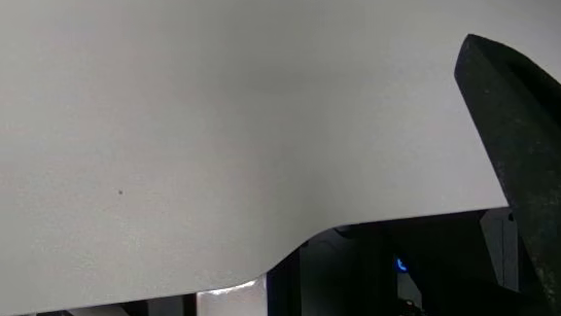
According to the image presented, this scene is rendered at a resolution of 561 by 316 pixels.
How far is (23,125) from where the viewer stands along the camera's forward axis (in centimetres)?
27.3

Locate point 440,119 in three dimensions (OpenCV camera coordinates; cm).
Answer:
(8.1, -2.1, 36.7)

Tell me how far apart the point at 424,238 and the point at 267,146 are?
19.1 cm

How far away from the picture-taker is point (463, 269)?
48.5 cm

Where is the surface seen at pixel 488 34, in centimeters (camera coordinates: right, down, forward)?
(10.8, -6.7, 37.2)

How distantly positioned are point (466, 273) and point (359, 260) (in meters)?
0.069

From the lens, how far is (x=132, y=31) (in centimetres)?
28.7

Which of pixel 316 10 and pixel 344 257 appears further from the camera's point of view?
pixel 344 257

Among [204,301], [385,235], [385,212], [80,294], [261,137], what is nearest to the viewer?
[80,294]

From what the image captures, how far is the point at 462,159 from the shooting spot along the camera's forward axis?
1.240 feet

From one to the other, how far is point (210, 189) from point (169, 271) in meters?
0.042

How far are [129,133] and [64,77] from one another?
39 mm

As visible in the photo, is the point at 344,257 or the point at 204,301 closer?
the point at 204,301

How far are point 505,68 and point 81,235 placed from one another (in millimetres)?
221

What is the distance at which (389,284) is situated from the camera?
50.0 centimetres

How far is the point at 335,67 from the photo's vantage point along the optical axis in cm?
33.5

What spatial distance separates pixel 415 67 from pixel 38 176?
0.197 metres

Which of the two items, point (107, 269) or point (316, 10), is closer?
point (107, 269)

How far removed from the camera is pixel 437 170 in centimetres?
37.2

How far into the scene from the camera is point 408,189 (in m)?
0.366

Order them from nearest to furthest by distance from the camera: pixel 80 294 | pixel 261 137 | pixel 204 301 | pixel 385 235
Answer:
pixel 80 294
pixel 261 137
pixel 204 301
pixel 385 235

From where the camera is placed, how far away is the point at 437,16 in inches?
14.04

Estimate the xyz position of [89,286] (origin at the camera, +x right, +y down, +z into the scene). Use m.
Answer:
(-0.086, 0.058, 0.298)
